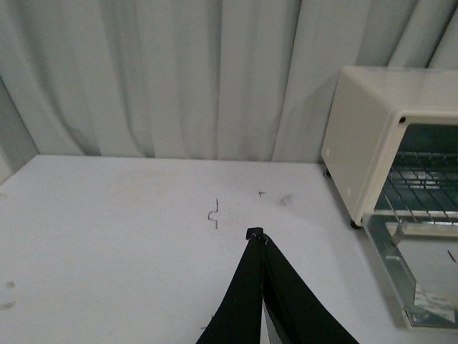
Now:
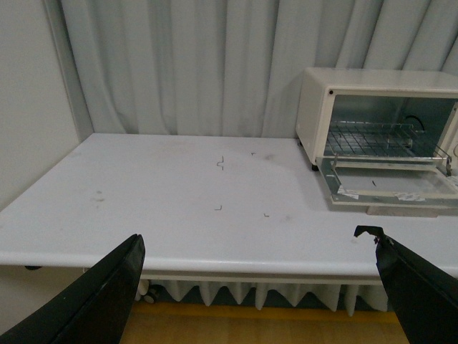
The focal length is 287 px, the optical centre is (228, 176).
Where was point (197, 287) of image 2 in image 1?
hidden
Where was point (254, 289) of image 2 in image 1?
hidden
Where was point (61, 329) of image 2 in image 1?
on the gripper
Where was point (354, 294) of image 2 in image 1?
hidden
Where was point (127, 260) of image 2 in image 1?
on the gripper
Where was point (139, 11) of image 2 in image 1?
out of view
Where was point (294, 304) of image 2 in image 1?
hidden
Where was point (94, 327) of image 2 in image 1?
on the gripper
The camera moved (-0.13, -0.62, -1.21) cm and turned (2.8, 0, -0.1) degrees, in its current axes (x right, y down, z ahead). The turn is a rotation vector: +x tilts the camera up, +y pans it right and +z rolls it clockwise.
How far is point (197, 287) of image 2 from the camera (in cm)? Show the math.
Same point in image 1: hidden, so can't triangulate
Estimated depth ≈ 95.3 cm
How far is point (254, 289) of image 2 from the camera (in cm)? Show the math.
Same point in image 1: hidden, so can't triangulate
Estimated depth ≈ 93.6 cm
